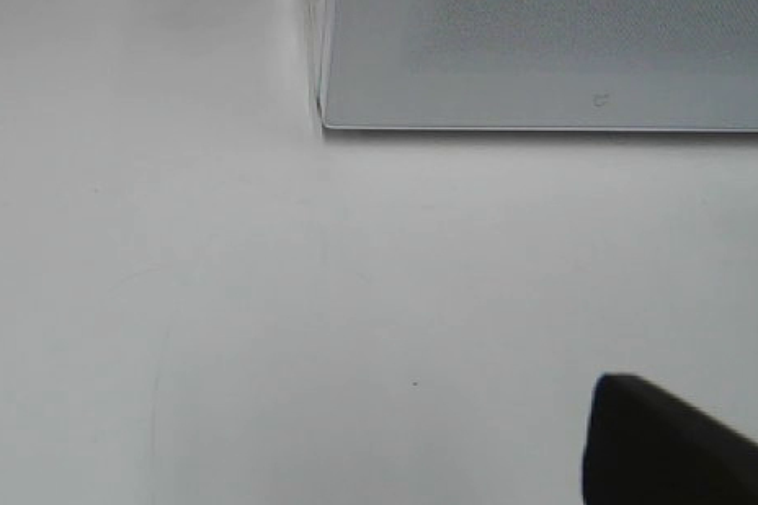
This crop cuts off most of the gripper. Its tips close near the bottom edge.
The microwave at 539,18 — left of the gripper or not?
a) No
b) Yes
a

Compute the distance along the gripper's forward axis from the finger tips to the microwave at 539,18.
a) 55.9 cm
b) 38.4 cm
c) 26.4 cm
b

